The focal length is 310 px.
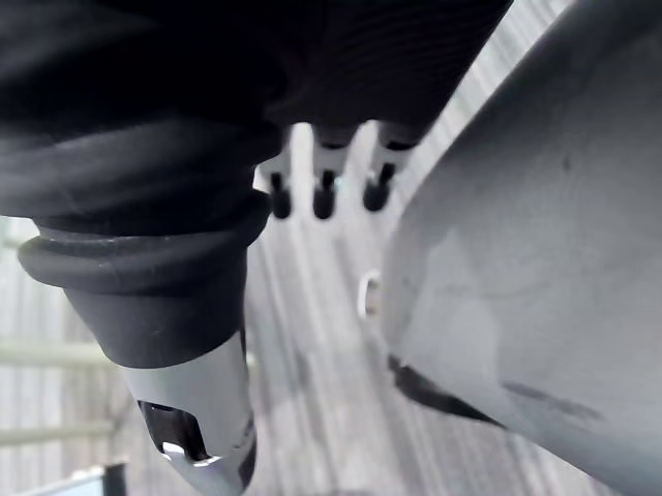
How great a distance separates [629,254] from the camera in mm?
56

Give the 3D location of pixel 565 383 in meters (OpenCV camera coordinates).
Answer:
(0.056, 0.028, 0.071)

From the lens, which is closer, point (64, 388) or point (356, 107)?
point (356, 107)

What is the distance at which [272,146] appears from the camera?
0.207 feet

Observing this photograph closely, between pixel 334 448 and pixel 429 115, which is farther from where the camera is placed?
pixel 334 448

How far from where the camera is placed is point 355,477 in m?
0.460

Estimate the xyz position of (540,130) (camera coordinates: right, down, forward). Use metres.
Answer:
(0.047, -0.028, 0.067)

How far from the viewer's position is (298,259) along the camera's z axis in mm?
583

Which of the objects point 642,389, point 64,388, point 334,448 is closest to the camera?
point 642,389

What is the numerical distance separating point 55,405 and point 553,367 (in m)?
1.156

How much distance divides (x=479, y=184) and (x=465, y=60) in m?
0.030

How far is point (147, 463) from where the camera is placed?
0.651 m

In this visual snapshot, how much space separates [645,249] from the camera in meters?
0.054

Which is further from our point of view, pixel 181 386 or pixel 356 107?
pixel 356 107

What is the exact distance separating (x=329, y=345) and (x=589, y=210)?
486 millimetres

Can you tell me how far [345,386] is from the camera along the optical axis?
493mm

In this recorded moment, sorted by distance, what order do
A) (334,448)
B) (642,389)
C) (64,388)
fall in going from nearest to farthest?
(642,389)
(334,448)
(64,388)

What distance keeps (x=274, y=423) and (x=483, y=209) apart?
21.84 inches

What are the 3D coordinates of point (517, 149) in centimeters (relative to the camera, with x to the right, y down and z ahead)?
(4.5, -2.6, 7.2)

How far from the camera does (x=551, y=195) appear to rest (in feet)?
0.220

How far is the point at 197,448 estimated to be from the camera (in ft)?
0.237

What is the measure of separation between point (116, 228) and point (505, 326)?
9.0 centimetres
